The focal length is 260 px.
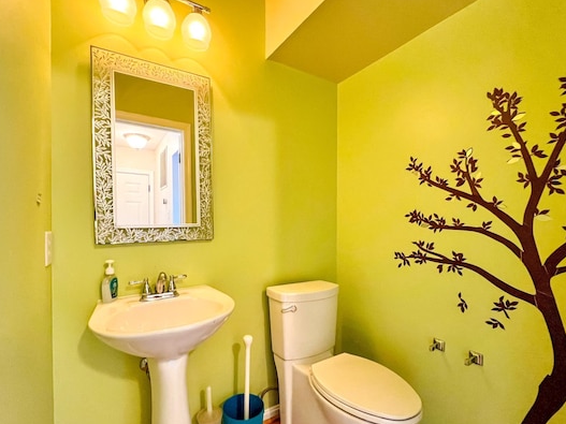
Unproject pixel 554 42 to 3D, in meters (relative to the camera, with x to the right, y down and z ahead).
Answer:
(0.95, -0.59, 1.01)

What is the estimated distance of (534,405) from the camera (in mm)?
970

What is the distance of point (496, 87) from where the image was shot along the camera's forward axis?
114 cm

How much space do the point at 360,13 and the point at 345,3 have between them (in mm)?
99

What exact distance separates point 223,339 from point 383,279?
37.6 inches

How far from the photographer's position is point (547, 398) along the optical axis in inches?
37.3

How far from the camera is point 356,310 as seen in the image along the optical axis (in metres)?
1.66

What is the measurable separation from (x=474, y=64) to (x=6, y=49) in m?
1.60

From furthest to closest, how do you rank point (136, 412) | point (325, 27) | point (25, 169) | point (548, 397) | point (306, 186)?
point (306, 186) → point (325, 27) → point (136, 412) → point (548, 397) → point (25, 169)

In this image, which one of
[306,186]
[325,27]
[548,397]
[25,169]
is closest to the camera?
[25,169]

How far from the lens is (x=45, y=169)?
3.09 ft

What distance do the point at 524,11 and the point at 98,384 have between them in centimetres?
227

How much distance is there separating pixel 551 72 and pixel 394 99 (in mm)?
628

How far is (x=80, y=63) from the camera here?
3.63ft

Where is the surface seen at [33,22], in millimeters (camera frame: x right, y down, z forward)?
(-782, -590, 849)

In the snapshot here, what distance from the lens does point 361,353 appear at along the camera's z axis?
1.60 m

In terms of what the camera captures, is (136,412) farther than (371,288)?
No

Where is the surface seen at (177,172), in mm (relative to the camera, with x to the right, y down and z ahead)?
(-518, -187, 1297)

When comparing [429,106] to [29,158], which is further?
[429,106]

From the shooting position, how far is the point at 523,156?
106 cm

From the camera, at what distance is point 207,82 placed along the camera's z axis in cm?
138

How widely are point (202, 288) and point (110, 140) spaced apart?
0.77 meters

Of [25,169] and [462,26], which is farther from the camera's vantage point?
[462,26]
